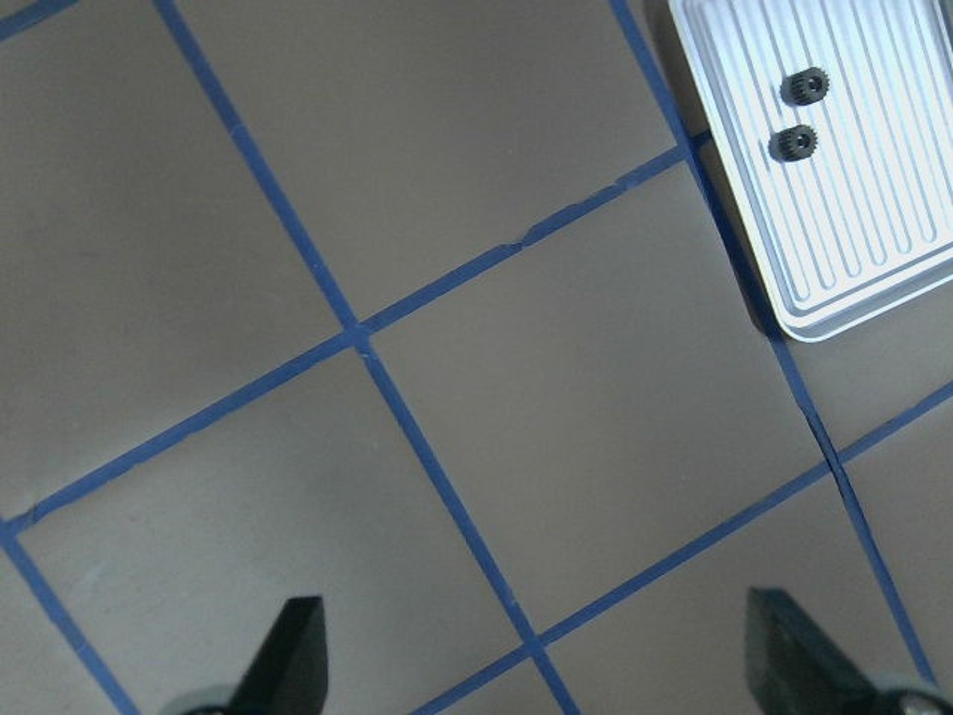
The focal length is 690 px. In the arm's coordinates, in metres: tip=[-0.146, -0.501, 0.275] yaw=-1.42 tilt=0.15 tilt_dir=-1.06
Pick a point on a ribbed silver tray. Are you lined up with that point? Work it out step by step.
Ribbed silver tray: at (879, 224)
Spot straight below the gripper: (439, 424)
Offset right in the picture ≈ 0.299 m
Offset up in the picture ≈ 0.122 m
Picture right, in the arm's axes = (cos(yaw), sin(yaw)) = (cos(-1.42), sin(-1.42)) = (0.150, -0.989)
Picture up, in the arm's axes = (-sin(yaw), cos(yaw)) = (0.989, 0.150)
Move = offset right * picture right + offset up * picture up = 0.299 * (0.150, -0.989) + 0.122 * (0.989, 0.150) = (0.166, -0.277) m
New position = tip + move = (-0.146, -0.501) + (0.166, -0.277) = (0.020, -0.778) m
Length of the move = sqrt(0.166^2 + (-0.277)^2) = 0.323 m
Lined up (within 0.02 m)? 0.323 >= 0.02, so no
